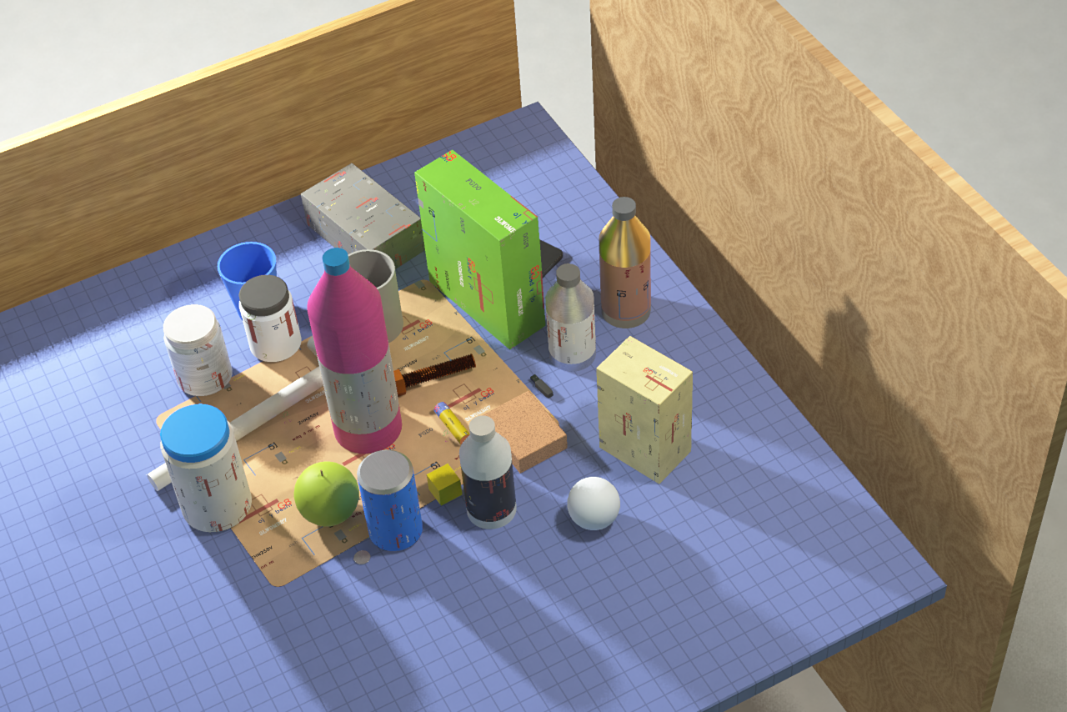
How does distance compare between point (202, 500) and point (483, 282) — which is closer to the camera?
point (202, 500)

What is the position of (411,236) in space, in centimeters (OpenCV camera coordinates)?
(-16.8, -16.4, 246.6)

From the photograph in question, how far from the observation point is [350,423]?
2.226 metres

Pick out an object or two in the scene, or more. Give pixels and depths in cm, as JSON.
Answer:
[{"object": "bolt", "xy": [432, 373], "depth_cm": 232.7}, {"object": "battery", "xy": [451, 422], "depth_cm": 227.4}]

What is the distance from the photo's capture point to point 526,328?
237.1 cm

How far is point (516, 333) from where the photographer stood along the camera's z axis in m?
2.360

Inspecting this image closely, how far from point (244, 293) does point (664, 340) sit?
0.553 metres

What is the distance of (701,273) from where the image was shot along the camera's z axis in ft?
8.722

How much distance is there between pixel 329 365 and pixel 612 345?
1.351 ft

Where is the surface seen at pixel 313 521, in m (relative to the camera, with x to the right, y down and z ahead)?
(-0.265, 0.200, 2.165)

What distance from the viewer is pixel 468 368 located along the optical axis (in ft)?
7.693

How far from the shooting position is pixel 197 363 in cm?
229.2

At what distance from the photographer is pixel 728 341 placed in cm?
236.4

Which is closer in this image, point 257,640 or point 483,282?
point 257,640

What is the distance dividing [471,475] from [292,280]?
1.687ft

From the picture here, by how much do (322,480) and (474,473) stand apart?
0.627 ft

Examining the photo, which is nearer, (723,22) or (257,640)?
(257,640)

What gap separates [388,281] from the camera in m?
2.320
